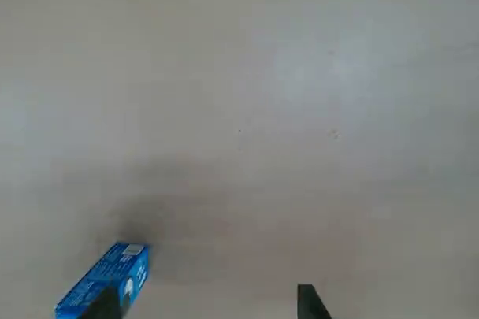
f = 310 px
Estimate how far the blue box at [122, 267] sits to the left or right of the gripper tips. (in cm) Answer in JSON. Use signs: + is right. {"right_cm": -13.8}
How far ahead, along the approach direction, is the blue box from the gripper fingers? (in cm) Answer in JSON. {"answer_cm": 25.3}
